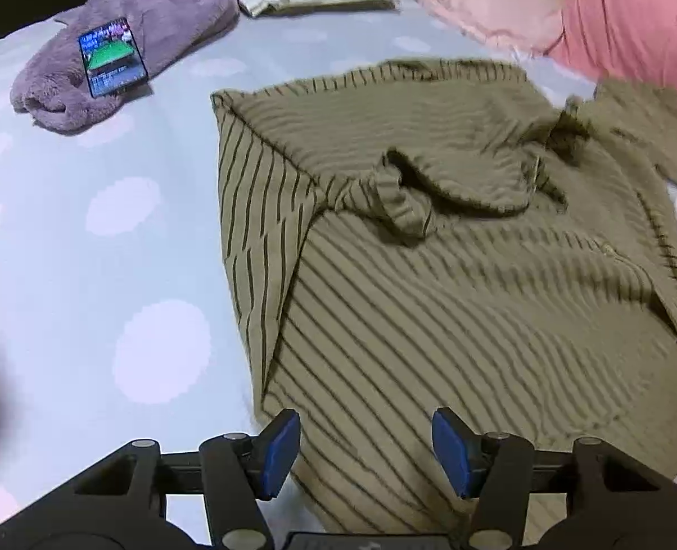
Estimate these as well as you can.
Input: What's the camera depth reading for the bed sheet at (85,280)? Use a full sentence.
Output: The bed sheet at (85,280) has a depth from the camera of 29.2 cm.
Input: How far apart are the phone at (111,56) and the bed sheet at (85,280) in real space, point to point? Use a full sentence.
Output: Taking depth into account, the phone at (111,56) and the bed sheet at (85,280) are 31.9 cm apart.
Input: Give me the depth of the striped sweater at (456,257). Use a full sentence.
Output: Relative to the camera, the striped sweater at (456,257) sits at a depth of 31.8 cm.
Input: What's the depth to the phone at (111,56)? Tell me briefly.
Output: The phone at (111,56) is at a depth of 42.0 cm.
Input: The striped sweater at (456,257) from the point at (114,183), distance? Use a full sentence.
Output: The striped sweater at (456,257) and the point at (114,183) are 31.1 cm apart.
Input: Is the point at (104,34) nearer the camera than the point at (523,234), or is it the reverse? Use a full sentence.
Output: The point at (104,34) and the point at (523,234) differ in depth, and the closer of them is the point at (523,234).
